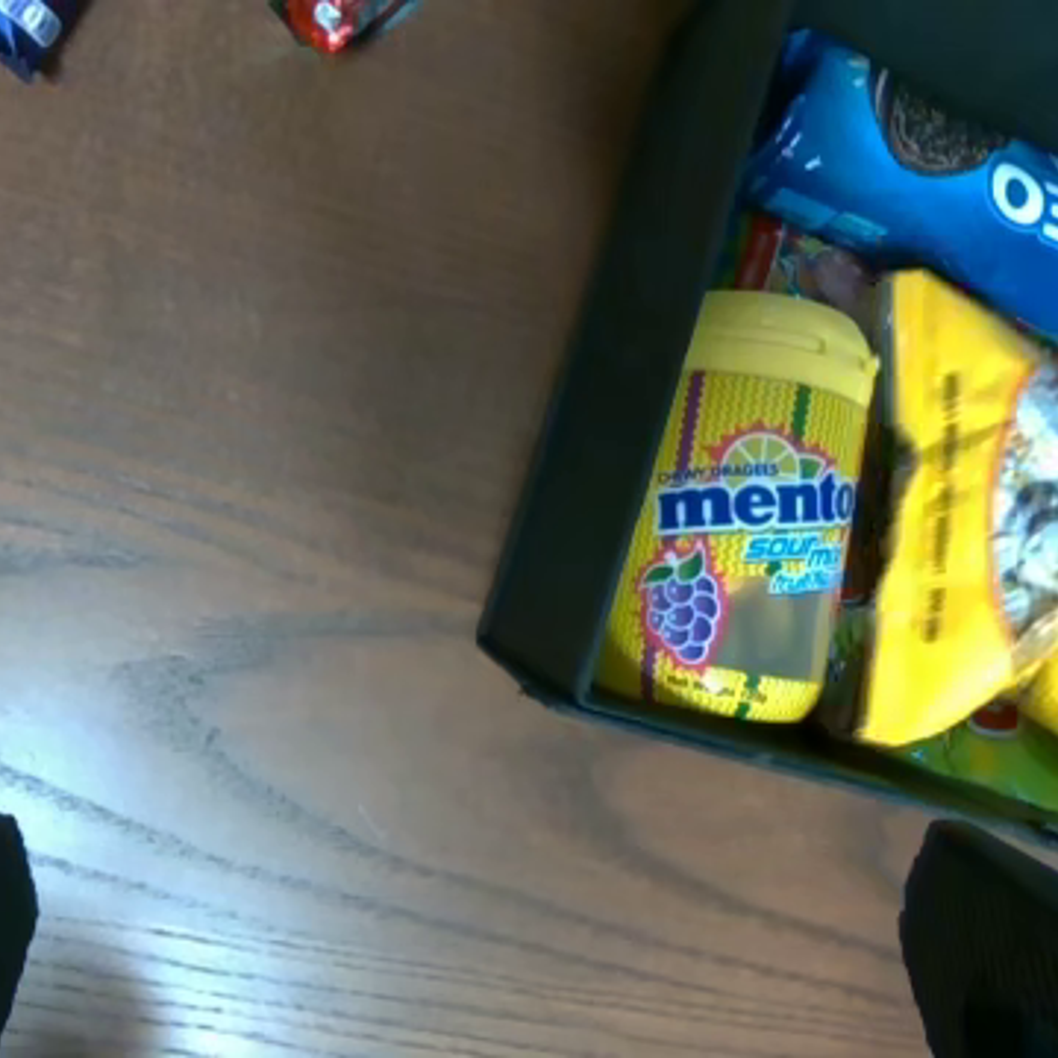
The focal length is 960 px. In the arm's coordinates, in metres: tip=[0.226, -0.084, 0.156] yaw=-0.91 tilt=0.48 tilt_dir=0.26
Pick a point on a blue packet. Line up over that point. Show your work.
Blue packet: at (927, 192)
Going straight down, the gripper lands at: (335, 642)
Offset right in the picture ≈ 0.142 m
Offset up in the picture ≈ 0.116 m
Picture right, in the arm's axes = (cos(yaw), sin(yaw)) = (cos(-0.91), sin(-0.91)) = (0.614, -0.790)
Picture up, in the arm's axes = (-sin(yaw), cos(yaw)) = (0.790, 0.614)
Move = offset right · picture right + offset up · picture up = 0.142 · (0.614, -0.790) + 0.116 · (0.790, 0.614) = (0.179, -0.041) m
New position = tip + move = (0.226, -0.084) + (0.179, -0.041) = (0.405, -0.125) m
Length of the move = √(0.179² + (-0.041)²) = 0.184 m
Lined up before the move (within 0.02 m)? 0.184 ≥ 0.02, so no
